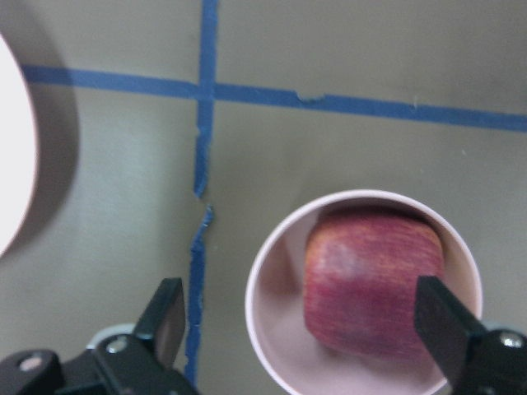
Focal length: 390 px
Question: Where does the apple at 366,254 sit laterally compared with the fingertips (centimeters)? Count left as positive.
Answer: -3.2

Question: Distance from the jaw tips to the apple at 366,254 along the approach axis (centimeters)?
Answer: 2.0

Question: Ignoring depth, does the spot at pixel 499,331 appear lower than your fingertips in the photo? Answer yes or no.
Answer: Yes

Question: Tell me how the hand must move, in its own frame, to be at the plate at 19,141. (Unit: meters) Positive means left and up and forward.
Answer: 0.151, 0.056, 0.061

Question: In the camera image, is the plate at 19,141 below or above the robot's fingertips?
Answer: Above

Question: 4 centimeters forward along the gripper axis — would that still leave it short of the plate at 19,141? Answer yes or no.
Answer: Yes

